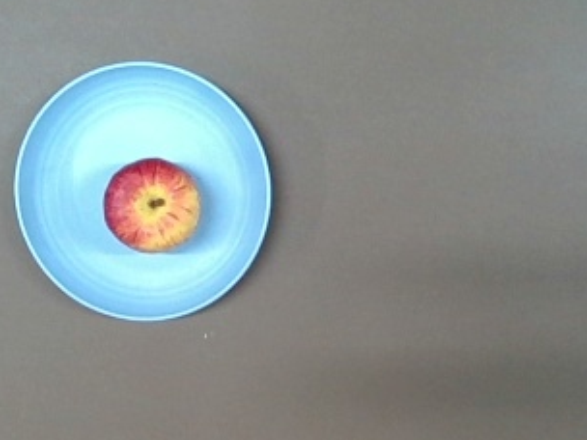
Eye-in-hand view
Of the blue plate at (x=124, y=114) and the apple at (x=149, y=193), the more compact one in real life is the apple.
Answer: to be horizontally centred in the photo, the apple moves right.
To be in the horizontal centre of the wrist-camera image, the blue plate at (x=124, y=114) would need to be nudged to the right.
